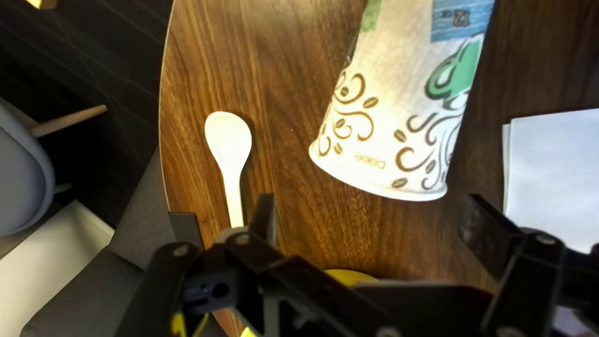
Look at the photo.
Of the two, the point at <11, 240> and the point at <16, 129>, which is closest to the camera? Answer: point at <16, 129>
Farther one, the point at <218, 20> or the point at <339, 258>? Answer: point at <339, 258>
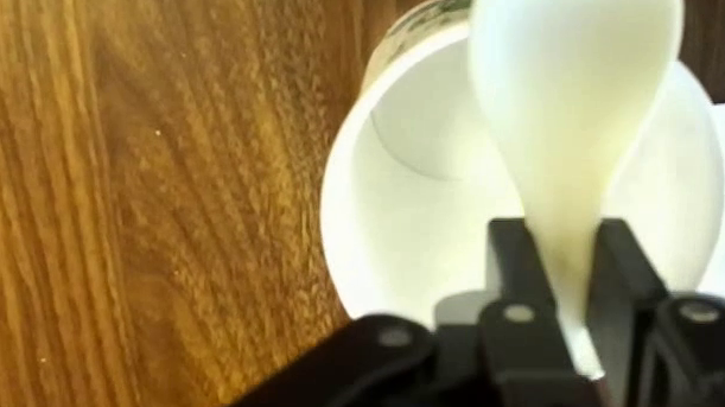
Of the two, the point at <129, 285> and the point at <589, 262>, which is closest to the camera? Answer: point at <589, 262>
Farther one, the point at <112, 56> or the white spoon near <576, 18>? Answer: point at <112, 56>
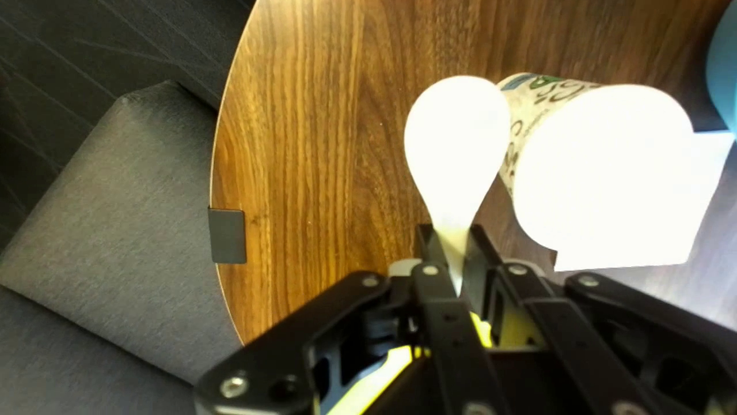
Of the two, the white spoon near <458, 138> and the point at <268, 40>, which is closest to the camera? Answer: white spoon near <458, 138>
Farther one, the point at <316, 287> or the point at <56, 146>? Answer: point at <56, 146>
